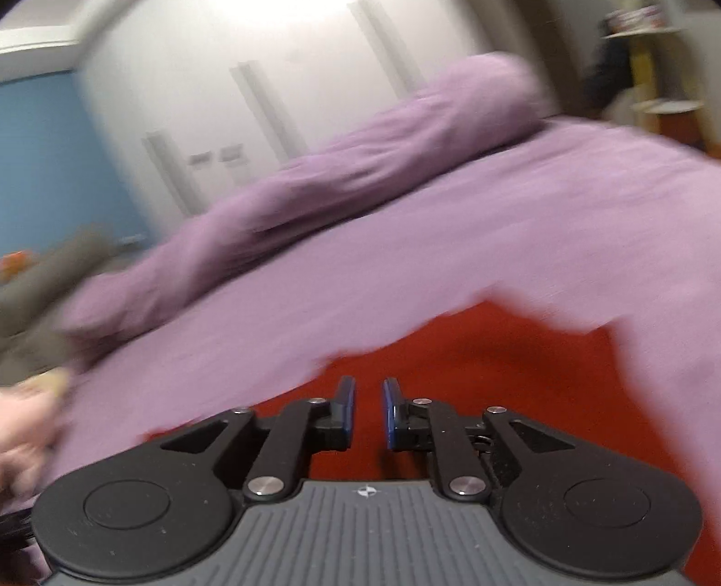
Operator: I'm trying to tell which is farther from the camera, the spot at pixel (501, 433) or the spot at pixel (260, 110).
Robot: the spot at pixel (260, 110)
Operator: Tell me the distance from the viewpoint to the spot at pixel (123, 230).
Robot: 1.88 m
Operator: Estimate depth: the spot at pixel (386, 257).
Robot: 0.42 m
